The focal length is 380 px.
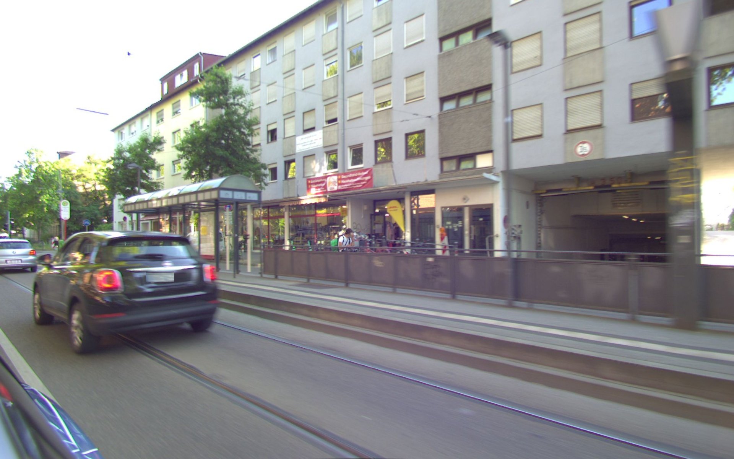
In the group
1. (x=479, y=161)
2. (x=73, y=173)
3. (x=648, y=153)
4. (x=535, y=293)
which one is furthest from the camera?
(x=73, y=173)

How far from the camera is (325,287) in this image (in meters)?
9.42

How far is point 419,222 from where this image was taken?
61.4 feet

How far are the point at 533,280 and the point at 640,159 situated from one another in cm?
1066

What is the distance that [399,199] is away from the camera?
858 inches

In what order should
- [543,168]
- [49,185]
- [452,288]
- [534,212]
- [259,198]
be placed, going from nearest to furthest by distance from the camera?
1. [452,288]
2. [259,198]
3. [543,168]
4. [534,212]
5. [49,185]

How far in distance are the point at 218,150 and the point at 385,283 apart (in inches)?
694

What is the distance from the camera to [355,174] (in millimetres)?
19435

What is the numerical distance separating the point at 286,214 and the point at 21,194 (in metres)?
50.9

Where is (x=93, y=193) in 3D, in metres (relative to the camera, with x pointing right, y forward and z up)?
(-48.35, 68.70, 6.12)

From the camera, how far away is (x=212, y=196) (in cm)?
1073

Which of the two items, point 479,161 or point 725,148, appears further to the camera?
point 479,161

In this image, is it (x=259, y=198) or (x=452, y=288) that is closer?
(x=452, y=288)

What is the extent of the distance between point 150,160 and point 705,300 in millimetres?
37682

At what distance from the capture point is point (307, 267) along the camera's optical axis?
10.0 m

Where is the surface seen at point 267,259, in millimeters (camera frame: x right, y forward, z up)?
(-2765, 11258, -905)

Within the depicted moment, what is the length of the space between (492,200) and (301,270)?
9532 millimetres

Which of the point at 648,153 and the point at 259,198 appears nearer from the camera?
the point at 259,198

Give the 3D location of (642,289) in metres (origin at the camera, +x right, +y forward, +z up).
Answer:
(3.98, 5.41, -0.85)

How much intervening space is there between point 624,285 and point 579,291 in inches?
22.9

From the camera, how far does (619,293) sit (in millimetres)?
5557

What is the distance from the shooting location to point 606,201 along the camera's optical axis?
23.4 metres

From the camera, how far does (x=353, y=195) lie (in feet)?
64.6
